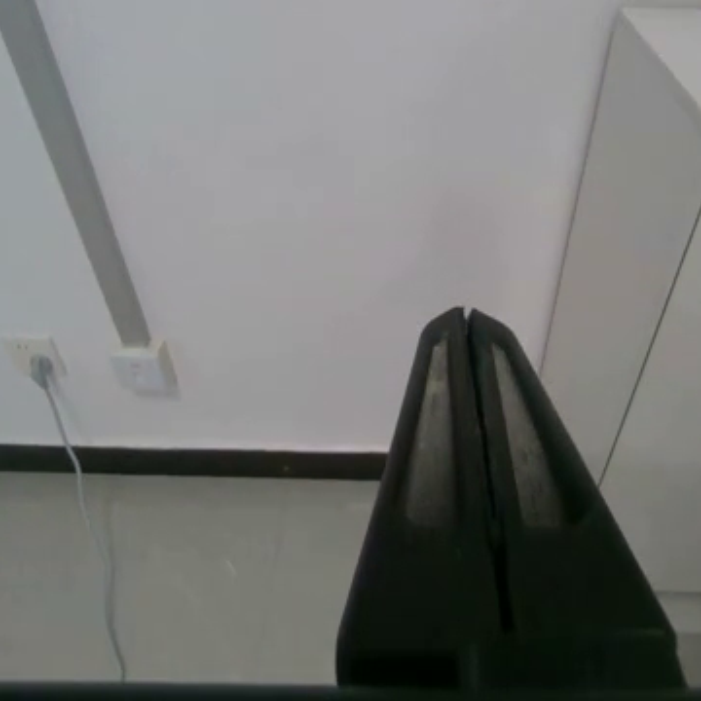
Is the wall outlet narrow enough to fit between fingers that open to 90mm?
Answer:
yep
With the gripper camera fixed, should the wall outlet be shifted right or left to centre it horizontally?
Answer:
right
